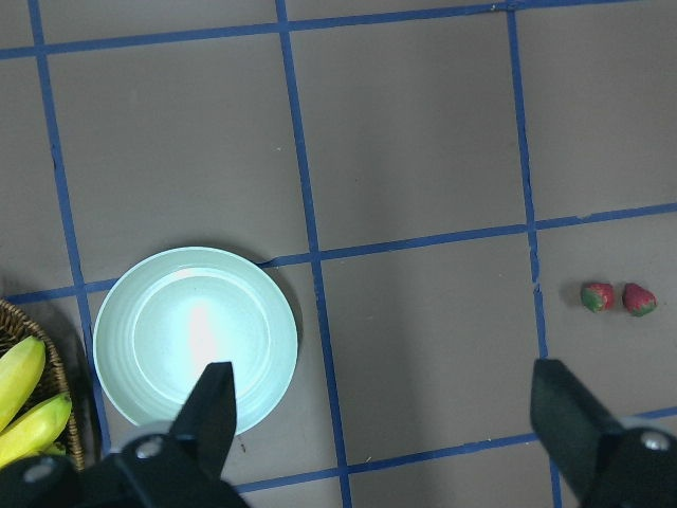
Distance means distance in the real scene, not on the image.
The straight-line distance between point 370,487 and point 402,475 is 3.7 centimetres.
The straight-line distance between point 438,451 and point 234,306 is 27.6 centimetres.
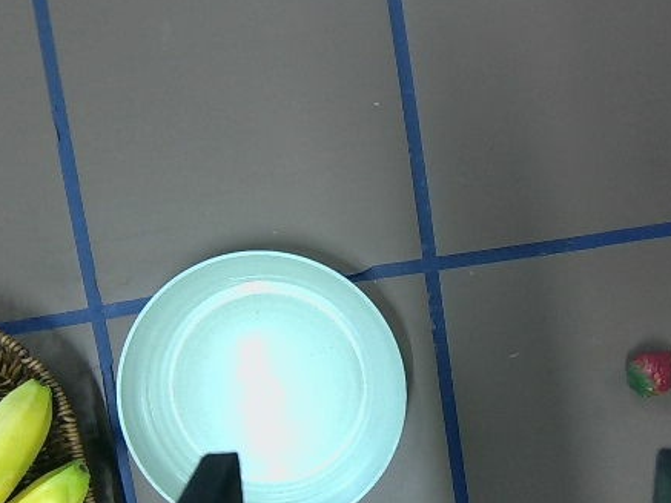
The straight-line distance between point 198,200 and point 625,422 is 34.5 centimetres.
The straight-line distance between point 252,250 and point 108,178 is 11.3 centimetres.
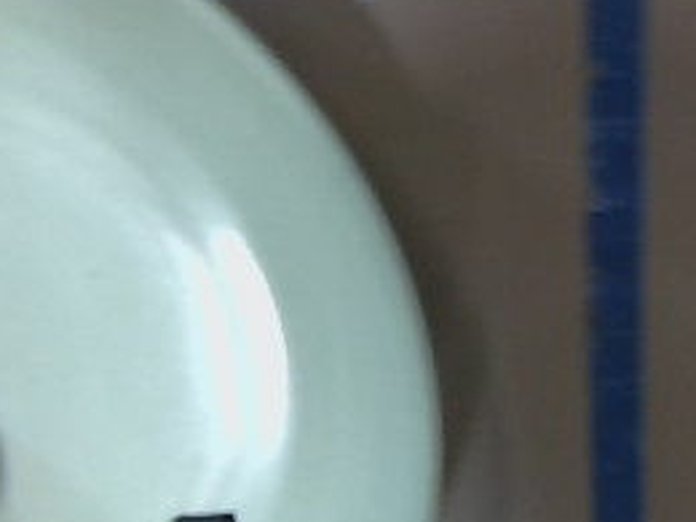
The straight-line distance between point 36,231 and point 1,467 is 5.0 centimetres.
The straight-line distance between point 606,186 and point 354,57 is 4.7 centimetres.
